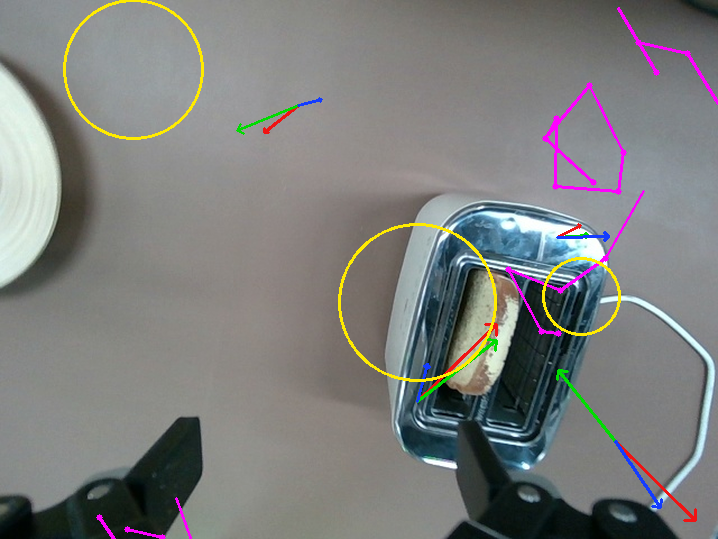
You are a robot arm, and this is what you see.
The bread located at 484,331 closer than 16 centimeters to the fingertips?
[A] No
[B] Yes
[A] No

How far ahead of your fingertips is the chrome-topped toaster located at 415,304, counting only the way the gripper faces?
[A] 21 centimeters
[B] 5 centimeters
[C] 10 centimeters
[A] 21 centimeters

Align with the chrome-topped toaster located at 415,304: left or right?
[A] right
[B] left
[A] right

